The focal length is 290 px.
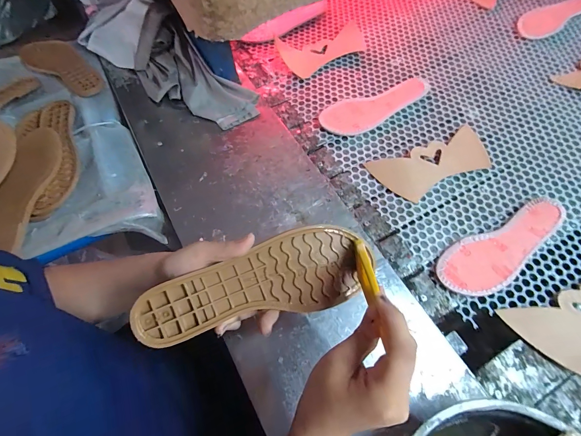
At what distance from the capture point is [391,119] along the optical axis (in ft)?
1.79

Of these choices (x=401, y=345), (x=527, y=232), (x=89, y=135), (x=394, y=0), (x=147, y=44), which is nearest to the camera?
(x=401, y=345)

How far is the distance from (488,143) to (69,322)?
2.167 ft

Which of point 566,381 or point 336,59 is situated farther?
point 336,59

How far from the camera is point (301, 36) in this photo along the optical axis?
0.66 metres

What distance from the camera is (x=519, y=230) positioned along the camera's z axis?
446 mm

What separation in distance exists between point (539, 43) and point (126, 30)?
2.835 ft

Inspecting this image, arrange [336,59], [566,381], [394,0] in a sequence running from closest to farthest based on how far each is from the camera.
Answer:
[566,381], [336,59], [394,0]

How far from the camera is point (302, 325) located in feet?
1.20

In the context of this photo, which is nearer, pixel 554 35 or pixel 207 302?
pixel 207 302

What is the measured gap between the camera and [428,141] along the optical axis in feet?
1.75

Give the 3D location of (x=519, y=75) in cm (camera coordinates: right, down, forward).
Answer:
(47.1, -29.3, 60.2)

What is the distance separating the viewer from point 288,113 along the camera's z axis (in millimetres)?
564

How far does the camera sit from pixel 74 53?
23.28 inches

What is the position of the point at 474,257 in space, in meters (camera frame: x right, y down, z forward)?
(0.270, 0.057, 0.428)

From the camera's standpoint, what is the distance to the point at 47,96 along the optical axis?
55.5 centimetres

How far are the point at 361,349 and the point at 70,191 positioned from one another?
1.574 feet

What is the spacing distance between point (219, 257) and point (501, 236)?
41.8 centimetres

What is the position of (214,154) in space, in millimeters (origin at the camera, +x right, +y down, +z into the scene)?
(-127, -107, 488)

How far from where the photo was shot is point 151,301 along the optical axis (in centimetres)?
27.2

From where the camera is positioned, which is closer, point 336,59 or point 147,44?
point 147,44

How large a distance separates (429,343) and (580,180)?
1.303 feet

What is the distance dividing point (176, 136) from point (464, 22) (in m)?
0.69
